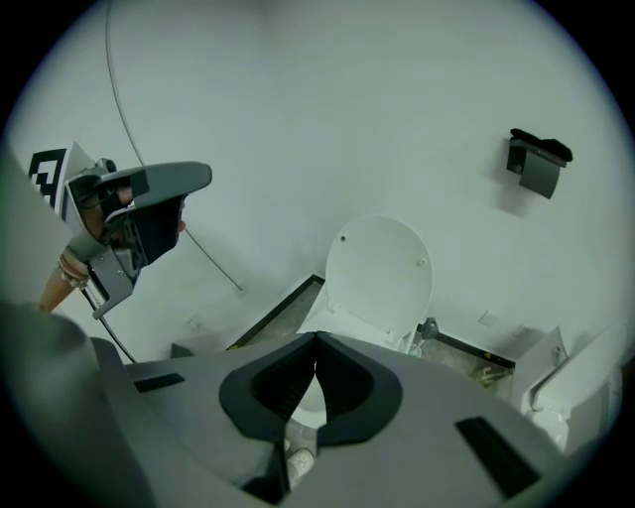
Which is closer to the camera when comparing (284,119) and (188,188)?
(188,188)

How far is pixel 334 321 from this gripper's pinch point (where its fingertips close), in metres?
0.515

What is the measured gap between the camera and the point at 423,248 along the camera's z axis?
1.113 ft

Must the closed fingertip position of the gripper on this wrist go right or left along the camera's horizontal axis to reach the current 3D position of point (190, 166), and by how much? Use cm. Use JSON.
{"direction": "left", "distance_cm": 11.1}

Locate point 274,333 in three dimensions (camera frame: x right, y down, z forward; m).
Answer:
(-0.303, 0.543, 0.931)

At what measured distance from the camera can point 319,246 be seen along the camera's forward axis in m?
1.078

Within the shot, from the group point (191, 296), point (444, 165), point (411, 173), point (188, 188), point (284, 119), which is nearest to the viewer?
point (188, 188)

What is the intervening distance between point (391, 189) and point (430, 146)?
0.761 feet

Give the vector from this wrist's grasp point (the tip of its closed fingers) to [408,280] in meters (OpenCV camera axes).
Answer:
(0.265, 0.021, 0.284)

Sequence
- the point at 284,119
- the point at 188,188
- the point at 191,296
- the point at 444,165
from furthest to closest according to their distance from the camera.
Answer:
the point at 284,119, the point at 191,296, the point at 444,165, the point at 188,188

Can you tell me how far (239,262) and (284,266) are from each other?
32.2 centimetres

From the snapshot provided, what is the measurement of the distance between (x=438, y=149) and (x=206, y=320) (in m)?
1.309

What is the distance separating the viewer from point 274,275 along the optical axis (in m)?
0.977

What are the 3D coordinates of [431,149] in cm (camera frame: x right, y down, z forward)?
(40.5, -38.0, 39.6)

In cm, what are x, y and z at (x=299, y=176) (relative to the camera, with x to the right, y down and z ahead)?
(-12.5, -50.3, 88.9)

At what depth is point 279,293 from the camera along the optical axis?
1.038 metres

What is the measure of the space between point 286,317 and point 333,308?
563 mm

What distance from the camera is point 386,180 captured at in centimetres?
57.5

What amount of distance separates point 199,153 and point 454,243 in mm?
1150

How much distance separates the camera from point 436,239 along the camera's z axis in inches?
21.59

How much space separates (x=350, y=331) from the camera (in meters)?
0.521

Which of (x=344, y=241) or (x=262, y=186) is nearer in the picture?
(x=344, y=241)

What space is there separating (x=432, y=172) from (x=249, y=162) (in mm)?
829

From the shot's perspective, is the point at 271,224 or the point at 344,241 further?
the point at 271,224

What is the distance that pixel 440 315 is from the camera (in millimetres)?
680

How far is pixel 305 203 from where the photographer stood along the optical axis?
0.974m

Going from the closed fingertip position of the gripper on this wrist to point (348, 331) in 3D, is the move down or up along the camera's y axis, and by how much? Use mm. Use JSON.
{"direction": "down", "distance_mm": 239}
